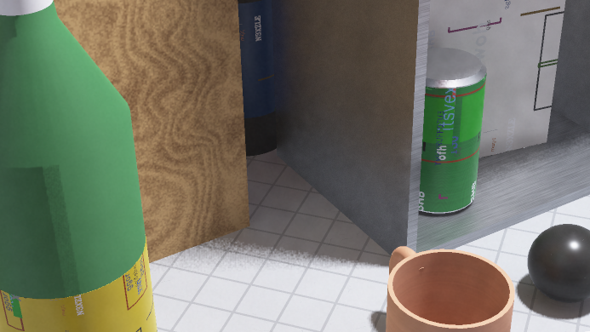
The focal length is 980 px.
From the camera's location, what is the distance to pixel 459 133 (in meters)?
0.76

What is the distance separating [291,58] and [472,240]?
8.30 inches

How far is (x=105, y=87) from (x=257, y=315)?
11.24 inches

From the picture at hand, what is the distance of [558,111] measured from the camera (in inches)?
37.02

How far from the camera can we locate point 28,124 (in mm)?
446

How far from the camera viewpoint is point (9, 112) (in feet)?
1.46

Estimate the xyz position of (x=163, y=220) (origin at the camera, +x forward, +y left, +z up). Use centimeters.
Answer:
(75.5, 10.2, -4.2)

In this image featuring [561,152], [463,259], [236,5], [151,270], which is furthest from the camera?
[561,152]

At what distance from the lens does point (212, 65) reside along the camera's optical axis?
0.72 m

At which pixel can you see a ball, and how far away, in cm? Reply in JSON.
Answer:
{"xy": [568, 263], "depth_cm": 68.3}

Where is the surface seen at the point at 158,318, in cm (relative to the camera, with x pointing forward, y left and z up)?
(71.0, 9.9, -11.1)

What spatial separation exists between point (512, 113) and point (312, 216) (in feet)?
0.66

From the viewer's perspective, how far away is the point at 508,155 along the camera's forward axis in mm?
876

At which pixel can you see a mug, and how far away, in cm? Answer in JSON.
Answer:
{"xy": [450, 301], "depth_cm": 66.3}

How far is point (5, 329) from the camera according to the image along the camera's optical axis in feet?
1.68

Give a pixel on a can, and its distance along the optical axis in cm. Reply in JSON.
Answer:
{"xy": [451, 130], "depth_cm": 75.4}

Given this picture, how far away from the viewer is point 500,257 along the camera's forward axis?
76.5 cm

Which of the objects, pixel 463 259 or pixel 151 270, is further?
pixel 151 270

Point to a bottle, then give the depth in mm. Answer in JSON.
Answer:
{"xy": [54, 194], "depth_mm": 457}

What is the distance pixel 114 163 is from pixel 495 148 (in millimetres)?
480
